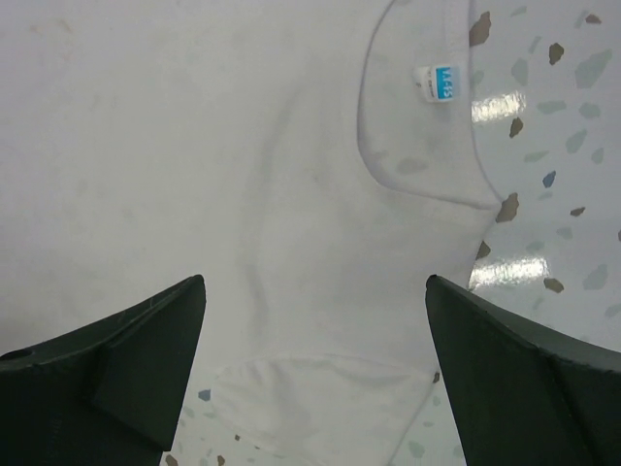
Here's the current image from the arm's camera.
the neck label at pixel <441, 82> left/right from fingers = Right by 8.6 centimeters.
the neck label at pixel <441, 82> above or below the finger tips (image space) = Above.
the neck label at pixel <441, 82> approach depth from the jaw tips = 16.7 centimeters.
